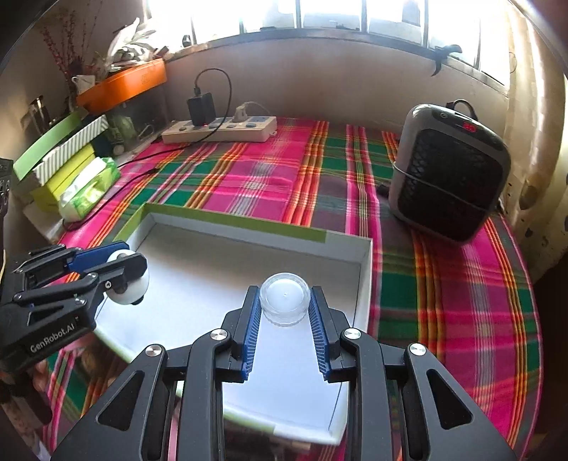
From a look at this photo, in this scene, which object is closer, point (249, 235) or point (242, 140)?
point (249, 235)

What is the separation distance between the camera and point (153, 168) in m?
0.332

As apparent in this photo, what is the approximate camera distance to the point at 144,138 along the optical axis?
0.459m

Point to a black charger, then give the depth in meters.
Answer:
[202,109], 0.362 meters

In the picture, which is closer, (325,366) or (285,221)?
(325,366)

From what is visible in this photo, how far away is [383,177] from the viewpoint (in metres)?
0.282

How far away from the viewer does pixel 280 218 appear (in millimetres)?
233

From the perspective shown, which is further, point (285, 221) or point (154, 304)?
point (285, 221)

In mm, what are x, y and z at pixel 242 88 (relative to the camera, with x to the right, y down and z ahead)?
(-97, -364, 434)

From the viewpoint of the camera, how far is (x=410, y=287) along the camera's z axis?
17.1cm

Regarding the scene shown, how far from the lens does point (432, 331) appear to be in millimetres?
142

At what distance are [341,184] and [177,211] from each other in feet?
0.655

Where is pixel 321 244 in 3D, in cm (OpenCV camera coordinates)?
(3.2, 0.5, 18.3)

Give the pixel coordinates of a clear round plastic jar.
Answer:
[284, 298]

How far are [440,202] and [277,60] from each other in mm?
443

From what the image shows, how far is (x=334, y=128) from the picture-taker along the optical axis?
39.7cm

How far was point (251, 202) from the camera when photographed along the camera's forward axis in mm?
253

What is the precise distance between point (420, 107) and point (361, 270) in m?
0.161

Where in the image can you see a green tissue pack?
(88, 193)

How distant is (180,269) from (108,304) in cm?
9.8

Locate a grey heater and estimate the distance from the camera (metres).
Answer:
(449,170), 0.145 metres
